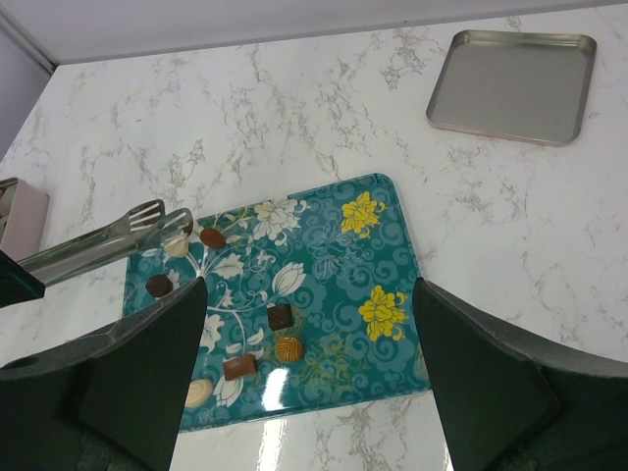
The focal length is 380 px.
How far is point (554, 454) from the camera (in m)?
0.066
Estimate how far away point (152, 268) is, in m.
0.528
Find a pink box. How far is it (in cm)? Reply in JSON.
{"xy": [21, 240], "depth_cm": 57.9}
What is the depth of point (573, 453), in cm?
6.2
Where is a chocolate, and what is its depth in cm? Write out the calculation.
Location: (238, 367)
Edges: (223, 372), (255, 362)
Size in the image = sqrt((255 - 223)^2 + (372 - 362)^2) = 34 px
Actual size: about 3.8 cm
Distance from the camera = focal length * actual size / size in the image = 380 * 3.8 / 34 = 42.5 cm
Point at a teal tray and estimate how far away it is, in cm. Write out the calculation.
Location: (326, 250)
Edges: (250, 207), (301, 411)
Size in the image = sqrt((301 - 250)^2 + (411 - 207)^2) = 210 px
Actual size: about 26.6 cm
Distance from the camera = focal length * actual size / size in the image = 380 * 26.6 / 210 = 48.1 cm
